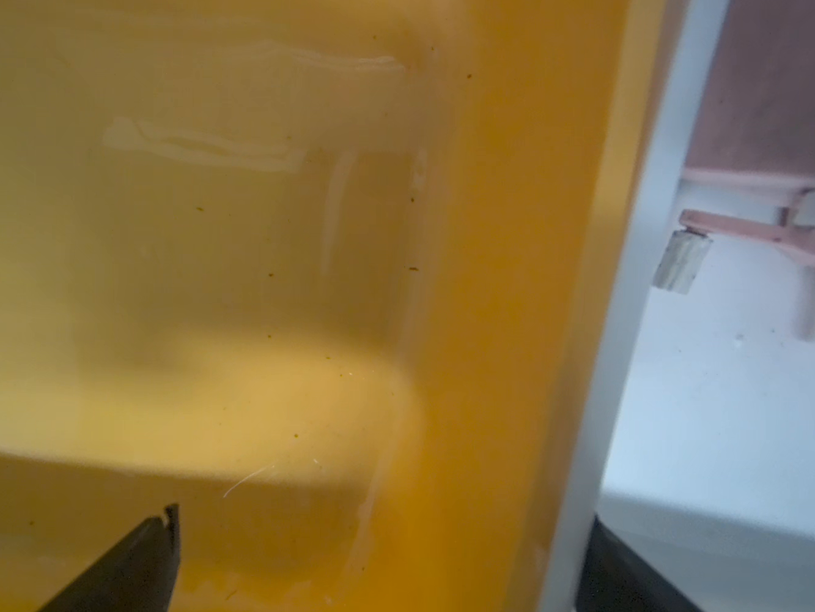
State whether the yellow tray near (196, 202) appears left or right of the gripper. Left!
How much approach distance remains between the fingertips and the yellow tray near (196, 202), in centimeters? 7.1cm ahead.
